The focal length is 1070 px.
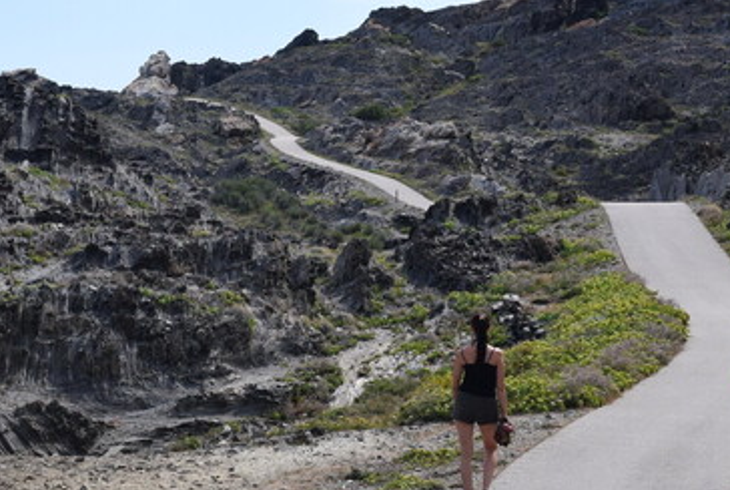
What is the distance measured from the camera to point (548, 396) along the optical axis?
1806 cm

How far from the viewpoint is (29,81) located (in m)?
41.4

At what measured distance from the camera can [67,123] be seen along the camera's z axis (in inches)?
1601

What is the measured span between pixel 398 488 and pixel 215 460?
7.75 m

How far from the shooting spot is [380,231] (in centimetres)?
5102

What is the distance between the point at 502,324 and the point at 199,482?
13.8 metres

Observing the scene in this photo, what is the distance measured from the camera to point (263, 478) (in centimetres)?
1715

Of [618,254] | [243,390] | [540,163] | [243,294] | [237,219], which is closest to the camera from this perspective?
[243,390]

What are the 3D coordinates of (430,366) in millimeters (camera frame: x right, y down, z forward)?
(1683, 3111, 27749)

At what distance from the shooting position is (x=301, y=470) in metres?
17.0

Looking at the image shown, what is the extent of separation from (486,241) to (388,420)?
21.2 meters

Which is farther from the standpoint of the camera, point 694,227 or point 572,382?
point 694,227

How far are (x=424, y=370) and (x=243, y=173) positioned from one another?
46.4 metres

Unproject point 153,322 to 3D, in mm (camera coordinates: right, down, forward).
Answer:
(-5198, 1882, 26475)

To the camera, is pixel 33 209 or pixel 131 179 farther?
pixel 131 179

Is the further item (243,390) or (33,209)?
(33,209)

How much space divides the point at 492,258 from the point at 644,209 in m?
14.3

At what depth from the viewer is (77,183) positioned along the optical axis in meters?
38.3

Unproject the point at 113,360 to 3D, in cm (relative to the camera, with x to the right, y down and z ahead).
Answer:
(-588, 268, 2522)

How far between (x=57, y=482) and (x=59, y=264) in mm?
10972

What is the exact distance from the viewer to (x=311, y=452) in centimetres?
1926

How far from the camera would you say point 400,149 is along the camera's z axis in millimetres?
76933

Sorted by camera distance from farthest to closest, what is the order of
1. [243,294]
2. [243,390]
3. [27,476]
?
[243,294] > [243,390] > [27,476]
